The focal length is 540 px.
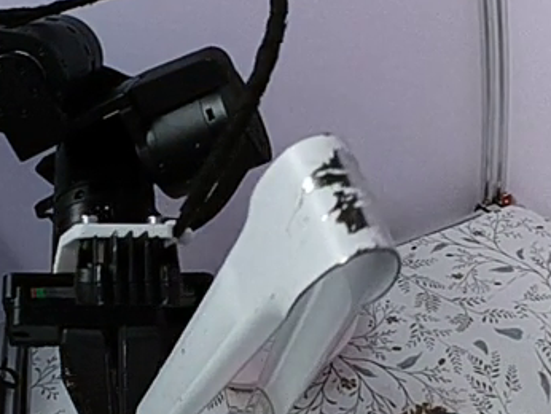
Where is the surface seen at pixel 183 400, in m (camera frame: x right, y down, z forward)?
(-0.025, 0.056, 0.148)

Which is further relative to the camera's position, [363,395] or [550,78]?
[550,78]

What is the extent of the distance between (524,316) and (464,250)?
0.483 feet

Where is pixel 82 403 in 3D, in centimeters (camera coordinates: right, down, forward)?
(-8.2, 8.8, 21.7)

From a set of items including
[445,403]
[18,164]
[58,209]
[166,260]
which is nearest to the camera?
[166,260]

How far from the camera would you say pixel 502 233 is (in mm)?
706

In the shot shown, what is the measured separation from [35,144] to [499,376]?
1.482 ft

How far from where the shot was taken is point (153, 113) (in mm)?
272

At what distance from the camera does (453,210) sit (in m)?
0.834

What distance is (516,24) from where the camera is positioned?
0.691 meters

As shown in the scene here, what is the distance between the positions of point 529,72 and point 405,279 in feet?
1.130

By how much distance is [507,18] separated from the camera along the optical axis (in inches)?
27.78

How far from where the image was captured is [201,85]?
10.58 inches

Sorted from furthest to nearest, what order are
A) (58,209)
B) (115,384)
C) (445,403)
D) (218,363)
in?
(445,403)
(58,209)
(115,384)
(218,363)

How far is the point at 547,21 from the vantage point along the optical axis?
0.637 metres

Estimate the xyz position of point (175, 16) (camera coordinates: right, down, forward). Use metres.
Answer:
(-0.108, -0.213, 0.573)

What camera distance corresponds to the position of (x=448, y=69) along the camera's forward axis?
73.4 centimetres

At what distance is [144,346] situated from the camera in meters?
0.227

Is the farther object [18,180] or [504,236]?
[504,236]

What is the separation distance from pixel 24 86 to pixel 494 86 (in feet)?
2.263

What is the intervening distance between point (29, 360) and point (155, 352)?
0.431m

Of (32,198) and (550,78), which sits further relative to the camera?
(550,78)

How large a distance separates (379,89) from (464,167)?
0.686ft
